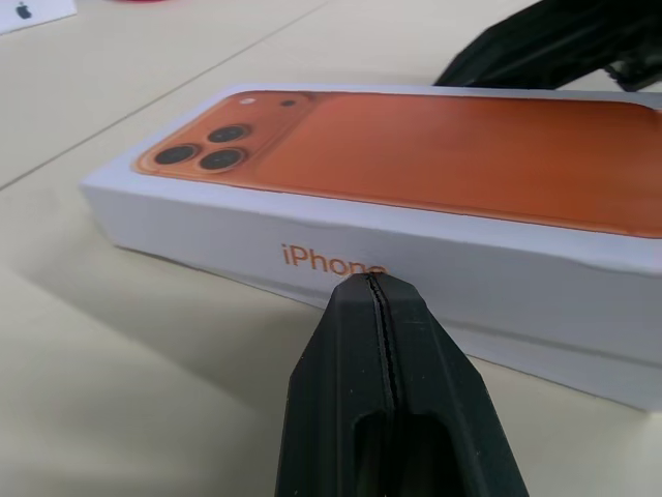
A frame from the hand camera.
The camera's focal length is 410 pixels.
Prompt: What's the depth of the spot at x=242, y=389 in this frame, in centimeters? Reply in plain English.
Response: I'd say 10.8 centimeters.

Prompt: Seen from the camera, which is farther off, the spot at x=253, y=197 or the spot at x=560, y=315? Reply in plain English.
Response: The spot at x=253, y=197 is the more distant one.

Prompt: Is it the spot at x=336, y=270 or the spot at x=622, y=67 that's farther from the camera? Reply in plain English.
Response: The spot at x=622, y=67 is farther.

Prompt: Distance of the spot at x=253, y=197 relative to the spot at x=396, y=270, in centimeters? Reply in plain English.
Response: About 4.2 centimeters apart.

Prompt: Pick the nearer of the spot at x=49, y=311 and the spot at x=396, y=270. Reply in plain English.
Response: The closer one is the spot at x=396, y=270.

